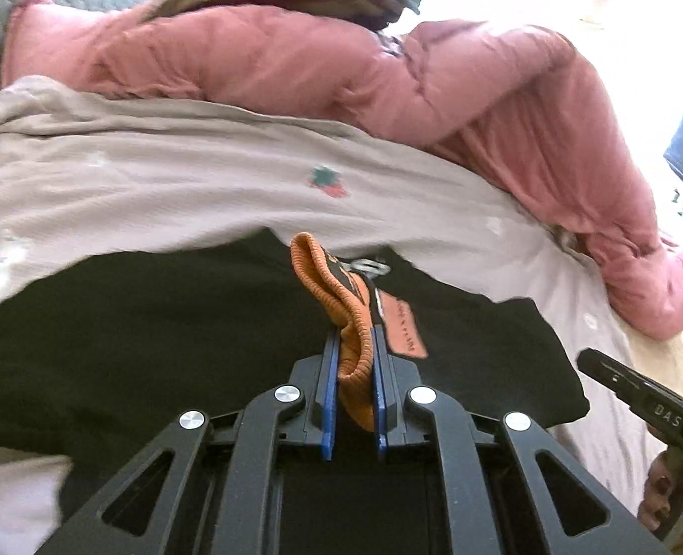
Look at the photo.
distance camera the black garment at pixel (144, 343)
Approximately 6.8 inches
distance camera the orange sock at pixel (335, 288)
Approximately 5.0 inches
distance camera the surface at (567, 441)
Approximately 8.6 inches
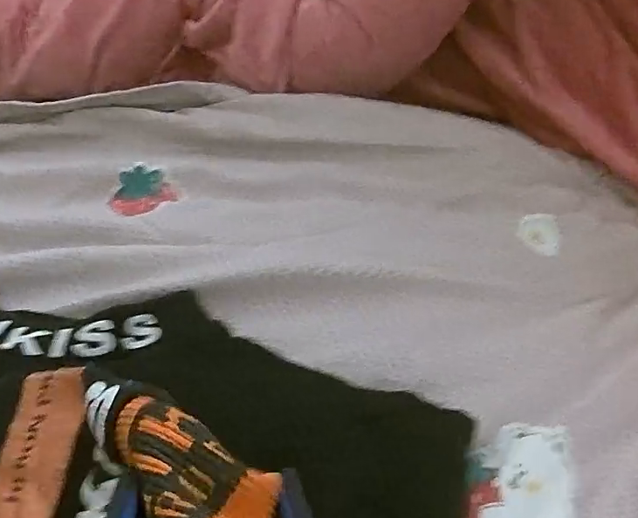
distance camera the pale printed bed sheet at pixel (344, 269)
Approximately 11.9 inches
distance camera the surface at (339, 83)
Approximately 16.8 inches
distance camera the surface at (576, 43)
Approximately 15.5 inches
